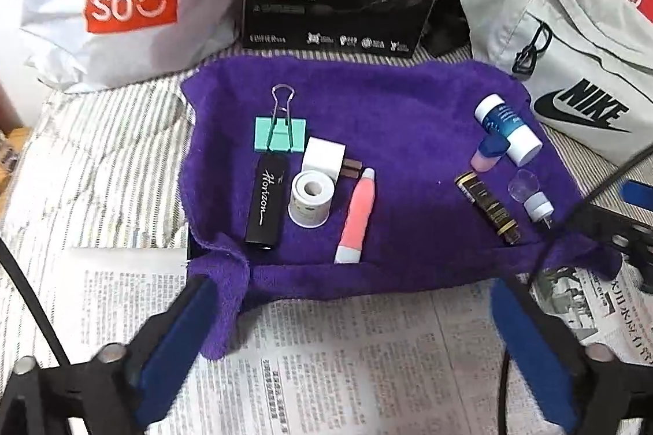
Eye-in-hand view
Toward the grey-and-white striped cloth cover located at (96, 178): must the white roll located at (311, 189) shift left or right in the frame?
left

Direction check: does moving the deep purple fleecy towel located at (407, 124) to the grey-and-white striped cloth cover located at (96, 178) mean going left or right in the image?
left

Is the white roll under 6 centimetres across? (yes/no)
yes

